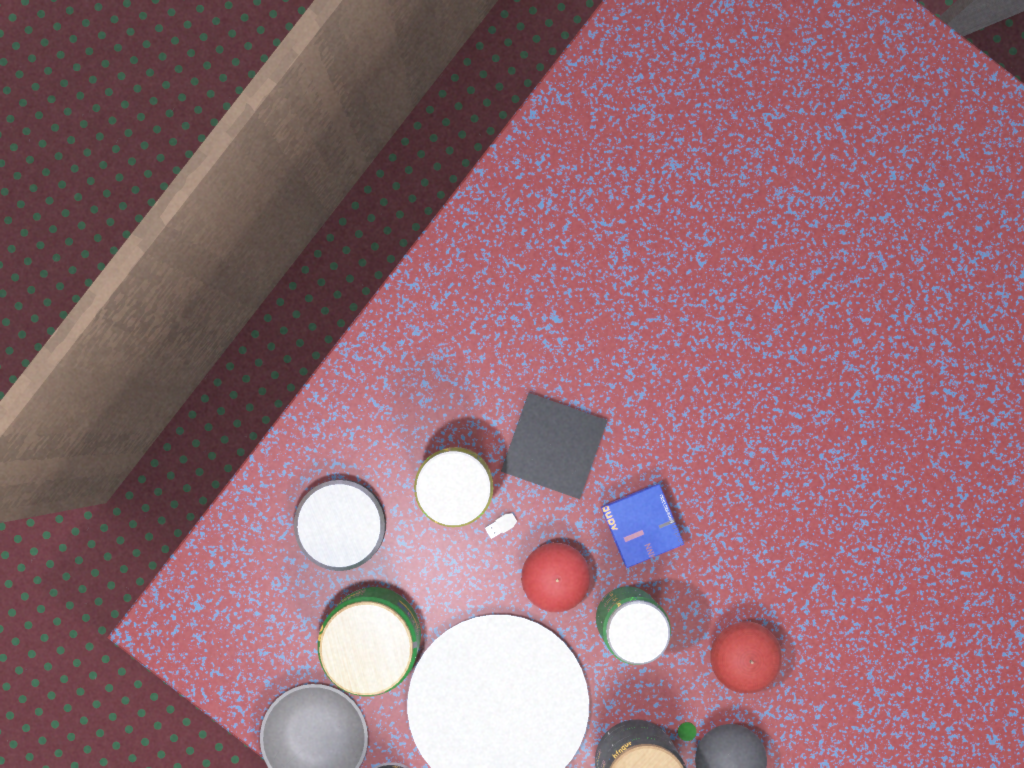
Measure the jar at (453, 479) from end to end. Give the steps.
True size ≈ 7.0 cm
Edges: (453, 447), (453, 526)
Size in the image = 526 − 447 = 79 px
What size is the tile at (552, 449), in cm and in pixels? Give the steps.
True size ≈ 7.9 cm
Edges: (540, 485), (567, 407)
Size in the image = √((567 − 540)² + (485 − 407)²) = 83 px
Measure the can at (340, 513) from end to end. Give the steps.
True size ≈ 8.5 cm
Edges: (340, 479), (340, 570)
Size in the image = 570 − 479 = 91 px
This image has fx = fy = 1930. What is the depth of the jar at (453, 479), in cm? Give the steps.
Depth = focal length × true size / size in the image = 1930 × 7.0 / 79 = 171.0 cm
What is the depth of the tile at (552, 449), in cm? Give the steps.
Depth = focal length × true size / size in the image = 1930 × 7.9 / 83 = 183.7 cm
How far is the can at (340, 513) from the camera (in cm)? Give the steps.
Depth = focal length × true size / size in the image = 1930 × 8.5 / 91 = 180.3 cm
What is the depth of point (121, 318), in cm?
184.8
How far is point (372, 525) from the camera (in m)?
1.804
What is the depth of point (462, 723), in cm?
183.1
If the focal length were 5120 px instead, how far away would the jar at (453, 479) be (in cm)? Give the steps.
Depth = focal length × true size / size in the image = 5120 × 7.0 / 79 = 453.7 cm
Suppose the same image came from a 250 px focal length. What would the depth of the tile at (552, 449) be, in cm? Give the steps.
Depth = focal length × true size / size in the image = 250 × 7.9 / 83 = 23.8 cm
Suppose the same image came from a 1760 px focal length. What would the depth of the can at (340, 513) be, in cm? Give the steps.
Depth = focal length × true size / size in the image = 1760 × 8.5 / 91 = 164.4 cm
